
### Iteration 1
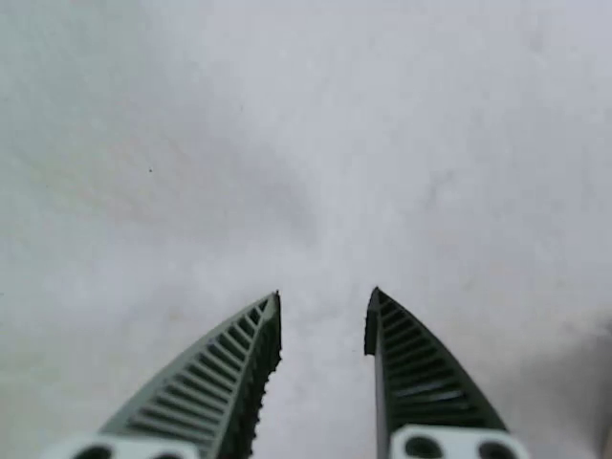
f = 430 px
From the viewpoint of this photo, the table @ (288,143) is 13.9 cm away.

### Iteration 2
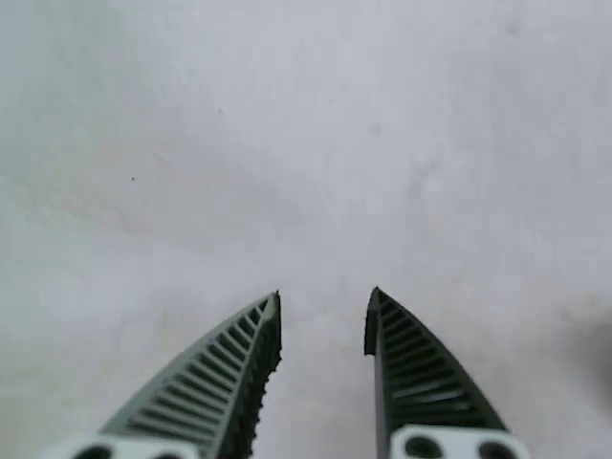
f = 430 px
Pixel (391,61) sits 13.7 cm from the camera.
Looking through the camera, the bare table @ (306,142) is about 13.8 cm away.
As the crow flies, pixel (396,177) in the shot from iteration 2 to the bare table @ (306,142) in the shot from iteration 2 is 3.2 cm.
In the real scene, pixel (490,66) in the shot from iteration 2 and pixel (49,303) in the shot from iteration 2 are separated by 16.3 cm, point to point.
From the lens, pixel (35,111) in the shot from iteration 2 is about 13.7 cm away.
